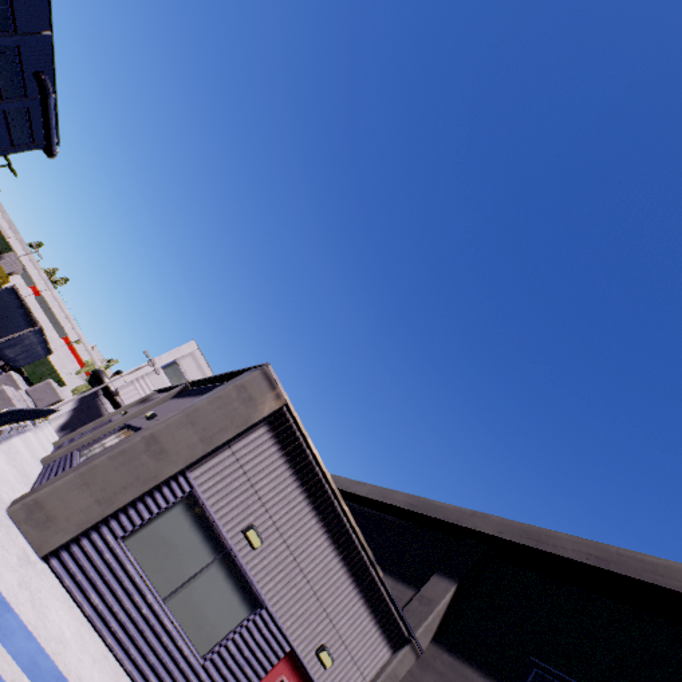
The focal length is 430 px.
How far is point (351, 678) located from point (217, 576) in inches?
171

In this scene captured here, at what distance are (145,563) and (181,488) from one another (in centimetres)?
147

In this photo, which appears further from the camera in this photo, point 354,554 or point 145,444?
point 354,554

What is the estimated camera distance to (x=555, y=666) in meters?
8.71

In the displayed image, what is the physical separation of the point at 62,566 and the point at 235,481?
314 centimetres

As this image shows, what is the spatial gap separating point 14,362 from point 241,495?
109 feet

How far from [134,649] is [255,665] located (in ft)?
8.17

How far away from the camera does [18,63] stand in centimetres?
3731

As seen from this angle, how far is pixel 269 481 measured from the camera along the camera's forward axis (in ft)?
31.2

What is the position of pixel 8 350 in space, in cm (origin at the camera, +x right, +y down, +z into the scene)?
(-2076, 70, 2850)

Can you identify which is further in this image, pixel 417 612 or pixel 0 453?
pixel 417 612

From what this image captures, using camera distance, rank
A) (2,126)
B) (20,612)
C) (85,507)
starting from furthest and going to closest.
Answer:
(2,126) > (85,507) > (20,612)

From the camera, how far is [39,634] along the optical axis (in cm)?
525

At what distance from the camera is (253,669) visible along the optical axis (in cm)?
877

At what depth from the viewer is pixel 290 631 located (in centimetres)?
926

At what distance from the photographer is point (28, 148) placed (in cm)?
4808

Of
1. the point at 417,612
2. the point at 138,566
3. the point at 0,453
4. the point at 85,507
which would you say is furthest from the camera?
the point at 417,612

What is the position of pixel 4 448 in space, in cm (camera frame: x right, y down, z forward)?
(-763, 248, 1022)

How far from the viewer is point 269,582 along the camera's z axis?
30.2 feet

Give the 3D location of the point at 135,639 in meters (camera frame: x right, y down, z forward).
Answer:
(-3.74, 5.50, 7.86)

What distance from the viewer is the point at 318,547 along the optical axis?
9859mm

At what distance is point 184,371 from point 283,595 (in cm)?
3850
